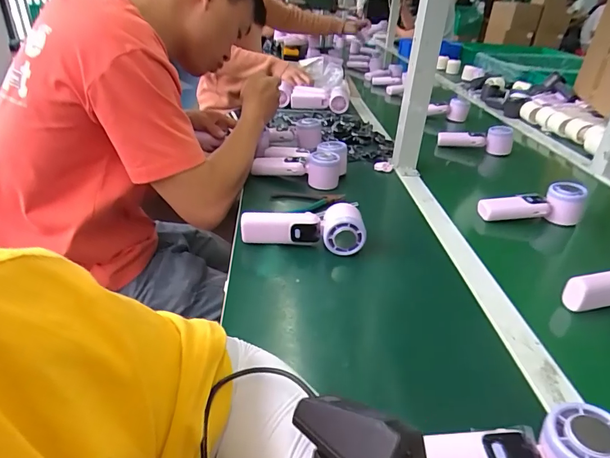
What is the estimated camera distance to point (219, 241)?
1.000m

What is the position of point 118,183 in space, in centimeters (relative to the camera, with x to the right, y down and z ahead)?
(-27.9, -6.8, 62.7)

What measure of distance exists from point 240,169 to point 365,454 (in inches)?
23.10

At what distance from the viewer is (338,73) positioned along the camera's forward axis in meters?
1.351

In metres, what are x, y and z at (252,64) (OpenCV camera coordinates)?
(-0.167, -0.518, 1.322)

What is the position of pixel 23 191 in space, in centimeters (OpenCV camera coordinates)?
(-41.8, -5.7, 62.5)

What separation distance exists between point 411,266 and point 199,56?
20.96 inches

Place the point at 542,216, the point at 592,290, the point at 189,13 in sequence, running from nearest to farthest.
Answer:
the point at 592,290 → the point at 542,216 → the point at 189,13

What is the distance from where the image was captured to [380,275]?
571mm

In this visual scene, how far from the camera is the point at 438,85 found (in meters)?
1.802

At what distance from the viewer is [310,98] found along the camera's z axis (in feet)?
3.969

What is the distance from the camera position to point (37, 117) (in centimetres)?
57.6

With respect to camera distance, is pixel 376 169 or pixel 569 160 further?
pixel 569 160

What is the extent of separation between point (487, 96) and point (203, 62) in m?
1.004

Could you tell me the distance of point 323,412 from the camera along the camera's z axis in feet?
0.716

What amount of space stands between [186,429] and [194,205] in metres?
0.476

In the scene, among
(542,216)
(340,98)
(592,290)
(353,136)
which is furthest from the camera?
(340,98)

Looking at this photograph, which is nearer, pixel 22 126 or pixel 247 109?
pixel 22 126

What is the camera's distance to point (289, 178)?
789 millimetres

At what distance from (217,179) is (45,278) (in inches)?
20.06

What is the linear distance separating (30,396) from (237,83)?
1428 millimetres

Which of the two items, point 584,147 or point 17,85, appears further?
point 584,147

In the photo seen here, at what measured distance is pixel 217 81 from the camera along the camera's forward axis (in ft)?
5.030
